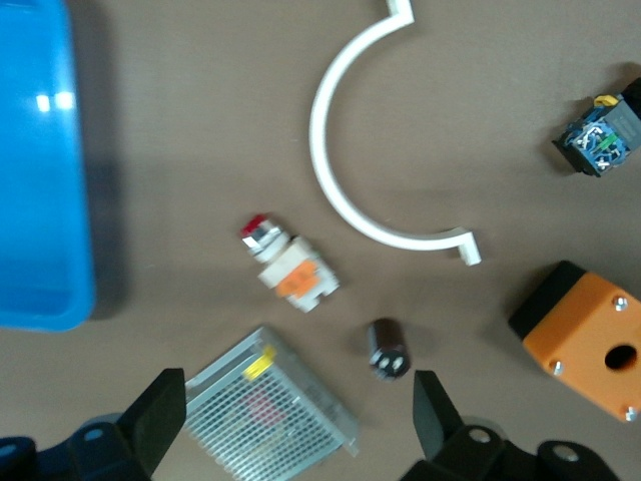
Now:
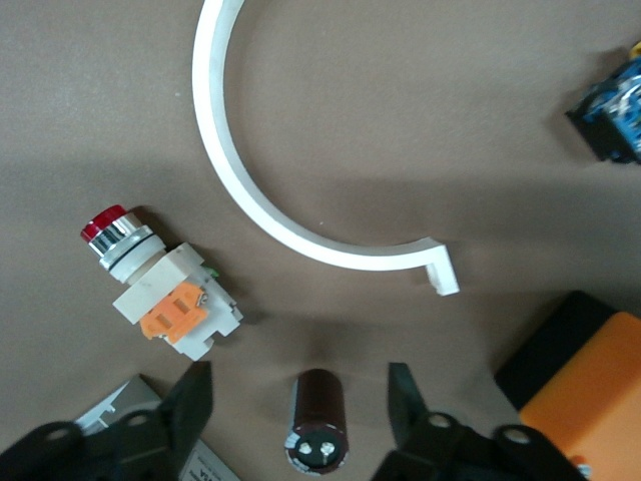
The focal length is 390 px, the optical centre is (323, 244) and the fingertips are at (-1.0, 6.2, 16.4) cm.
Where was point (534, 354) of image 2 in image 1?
[533, 303]
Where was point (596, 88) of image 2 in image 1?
[571, 126]
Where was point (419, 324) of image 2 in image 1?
[453, 285]
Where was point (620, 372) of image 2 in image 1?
[584, 308]
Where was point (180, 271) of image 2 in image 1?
[304, 253]
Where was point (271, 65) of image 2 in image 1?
[356, 119]
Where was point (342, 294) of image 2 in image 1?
[401, 265]
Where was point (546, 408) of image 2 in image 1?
[538, 335]
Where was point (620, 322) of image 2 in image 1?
[589, 278]
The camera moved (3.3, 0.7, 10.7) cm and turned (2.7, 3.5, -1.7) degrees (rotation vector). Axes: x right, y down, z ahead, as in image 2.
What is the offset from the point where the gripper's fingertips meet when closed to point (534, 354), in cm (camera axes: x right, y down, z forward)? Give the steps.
In image 1: (533, 303)
Lens distortion: small
Without the rotation = (533, 303) rotated by (-2.7, -3.5, 1.7) degrees = (503, 326)
Parallax in x = 503 − 534 = -31 px
Pixels from centre = 503 − 323 = 180 px
Depth = (focal length × move right − pixels from centre × move ahead) / parallax = (390 × 3.3 − 180 × 10.7) / (-31) = (1287 − 1926) / (-31) = -639 / (-31) = 20.6 cm
Right of the camera ≈ 11.3 cm
Down from the camera ≈ 5.8 cm
Offset = (right, down, depth) − fingertips = (11.3, 5.8, 20.6) − (-1.0, 6.2, 16.4) = (12.3, -0.4, 4.2) cm
Between the fingers? no
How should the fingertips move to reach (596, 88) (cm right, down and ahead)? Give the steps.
In image 1: (571, 126)
Lens distortion: small
Without the rotation = (571, 126) rotated by (-2.7, -3.5, 1.7) degrees = (539, 156)
Parallax in y = 156 − 88 = 68 px
Pixels from centre = 156 − 244 = -88 px
Depth = (focal length × move down − pixels from centre × move ahead) / parallax = (390 × 0.7 − (-88) × 10.7) / 68 = (273 − (-941.6)) / 68 = 1214.6 / 68 = 17.9 cm
Right of the camera ≈ 12.7 cm
Down from the camera ≈ -7.3 cm
Offset = (right, down, depth) − fingertips = (12.7, -7.3, 17.9) − (-1.0, 6.2, 16.4) = (13.7, -13.5, 1.5) cm
Between the fingers? no
